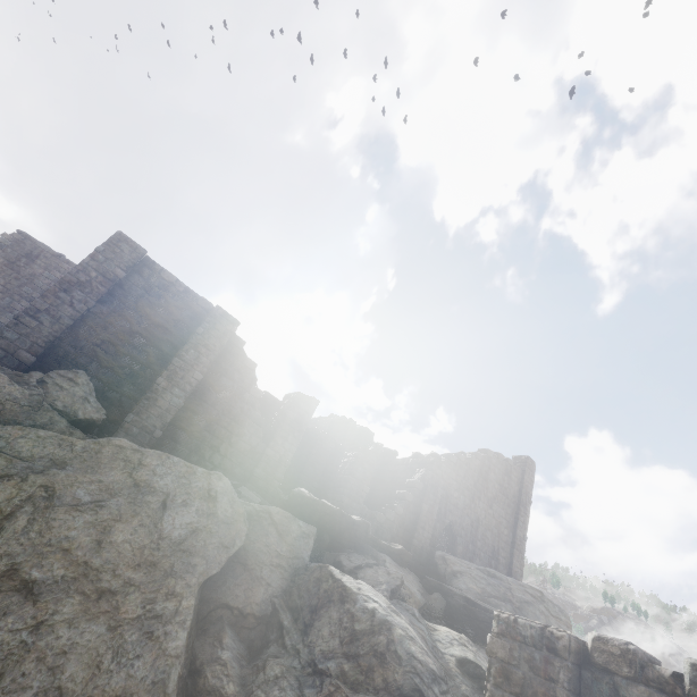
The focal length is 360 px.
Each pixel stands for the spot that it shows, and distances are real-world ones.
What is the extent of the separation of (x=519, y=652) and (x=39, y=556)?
8.95 metres

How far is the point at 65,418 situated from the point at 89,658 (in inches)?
243

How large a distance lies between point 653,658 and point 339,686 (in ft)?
17.9

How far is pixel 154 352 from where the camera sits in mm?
14470

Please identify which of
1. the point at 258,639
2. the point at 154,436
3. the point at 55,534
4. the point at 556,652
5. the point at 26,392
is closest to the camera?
the point at 556,652

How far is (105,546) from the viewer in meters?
7.82

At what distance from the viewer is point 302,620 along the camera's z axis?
8.98 meters

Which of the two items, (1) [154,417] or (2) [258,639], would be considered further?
(1) [154,417]

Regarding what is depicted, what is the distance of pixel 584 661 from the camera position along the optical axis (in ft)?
17.5

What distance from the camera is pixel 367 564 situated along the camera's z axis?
41.1 ft

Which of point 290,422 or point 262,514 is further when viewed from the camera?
point 290,422

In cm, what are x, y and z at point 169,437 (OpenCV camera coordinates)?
(-694, 348, 1399)

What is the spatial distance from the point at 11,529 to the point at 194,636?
4.38m

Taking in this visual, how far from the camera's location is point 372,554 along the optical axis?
14780 mm

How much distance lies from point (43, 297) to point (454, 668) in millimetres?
17165

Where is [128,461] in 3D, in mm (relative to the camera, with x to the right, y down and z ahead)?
(-5754, 2975, 9436)

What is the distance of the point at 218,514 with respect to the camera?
9662 millimetres

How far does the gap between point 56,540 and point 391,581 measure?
908 centimetres

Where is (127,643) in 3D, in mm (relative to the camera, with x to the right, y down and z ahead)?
(-4218, 5637, 6863)

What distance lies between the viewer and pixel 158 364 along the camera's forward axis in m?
14.4

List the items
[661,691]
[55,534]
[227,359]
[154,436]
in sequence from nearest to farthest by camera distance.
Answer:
[661,691], [55,534], [154,436], [227,359]

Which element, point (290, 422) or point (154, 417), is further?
point (290, 422)

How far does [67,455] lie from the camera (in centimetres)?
886
